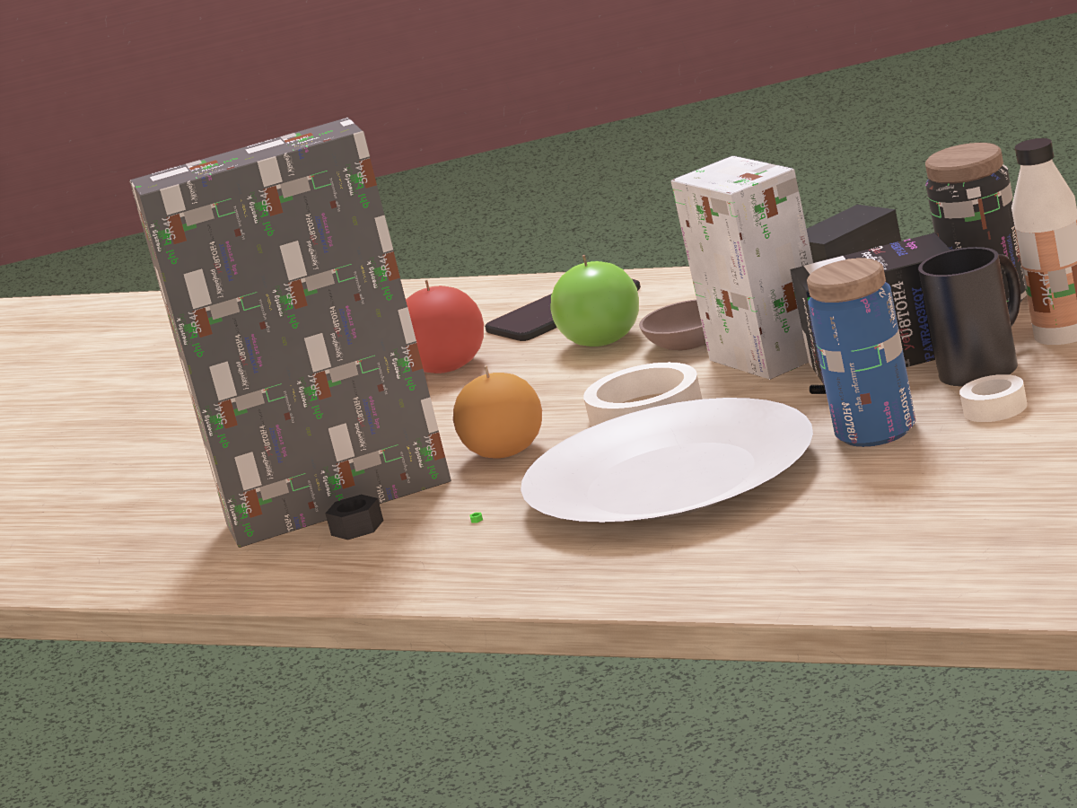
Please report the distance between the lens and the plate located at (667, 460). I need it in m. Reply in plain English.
Along the camera's viewing axis, the plate located at (667, 460) is 2.38 m out.
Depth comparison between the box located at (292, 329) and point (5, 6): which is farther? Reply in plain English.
Between point (5, 6) and the box located at (292, 329), the one that lies farther from the camera is point (5, 6).
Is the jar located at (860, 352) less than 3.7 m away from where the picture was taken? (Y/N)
Y
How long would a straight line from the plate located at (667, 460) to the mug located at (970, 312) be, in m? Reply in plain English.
The real-world distance between the plate located at (667, 460) and the mug located at (970, 312) is approximately 0.27 m.
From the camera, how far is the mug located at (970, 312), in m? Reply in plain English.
Looking through the camera, the mug located at (970, 312) is about 2.37 m away.
